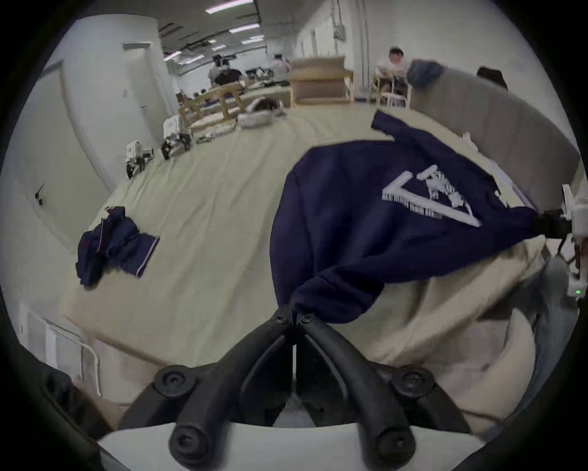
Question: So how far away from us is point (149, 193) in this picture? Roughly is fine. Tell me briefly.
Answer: About 45 cm from the camera.

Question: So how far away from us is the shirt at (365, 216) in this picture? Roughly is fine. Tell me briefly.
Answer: About 24 cm from the camera.

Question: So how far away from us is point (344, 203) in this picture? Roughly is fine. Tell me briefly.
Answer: About 25 cm from the camera.

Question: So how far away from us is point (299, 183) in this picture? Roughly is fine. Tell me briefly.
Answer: About 28 cm from the camera.

